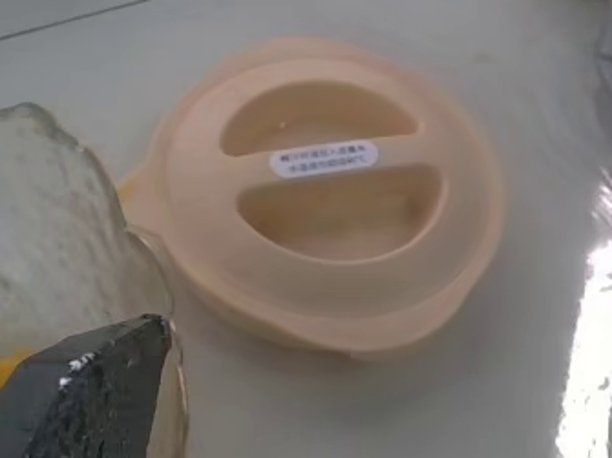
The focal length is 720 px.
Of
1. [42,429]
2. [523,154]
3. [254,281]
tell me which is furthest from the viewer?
[523,154]

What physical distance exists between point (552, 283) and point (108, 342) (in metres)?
0.223

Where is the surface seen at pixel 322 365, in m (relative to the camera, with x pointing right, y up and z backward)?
(0.005, -0.046, -0.244)

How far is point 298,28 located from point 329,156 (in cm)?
10.3

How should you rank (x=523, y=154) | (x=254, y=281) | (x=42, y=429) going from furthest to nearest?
(x=523, y=154) > (x=254, y=281) > (x=42, y=429)

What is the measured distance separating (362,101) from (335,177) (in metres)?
0.045

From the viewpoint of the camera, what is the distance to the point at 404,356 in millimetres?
249

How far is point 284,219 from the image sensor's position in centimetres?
25.8

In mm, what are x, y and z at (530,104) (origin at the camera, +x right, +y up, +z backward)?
(101, 56, -329)

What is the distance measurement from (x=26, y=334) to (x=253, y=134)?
10.5 centimetres

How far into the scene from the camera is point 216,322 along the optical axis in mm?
249

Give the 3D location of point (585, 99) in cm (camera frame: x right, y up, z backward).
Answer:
(12.9, 6.0, -33.5)

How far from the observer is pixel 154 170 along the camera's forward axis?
0.256 metres

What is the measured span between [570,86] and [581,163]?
47 mm

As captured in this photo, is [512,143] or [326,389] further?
[512,143]

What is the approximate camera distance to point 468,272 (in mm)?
243

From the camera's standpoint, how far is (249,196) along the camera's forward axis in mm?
252

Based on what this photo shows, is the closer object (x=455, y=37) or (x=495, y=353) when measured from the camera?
(x=495, y=353)

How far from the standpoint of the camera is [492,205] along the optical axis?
264 mm

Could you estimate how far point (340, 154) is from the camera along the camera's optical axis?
0.262 m

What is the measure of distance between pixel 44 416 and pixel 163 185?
18.9 cm

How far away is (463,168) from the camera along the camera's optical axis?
0.270m

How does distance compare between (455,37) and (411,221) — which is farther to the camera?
(455,37)
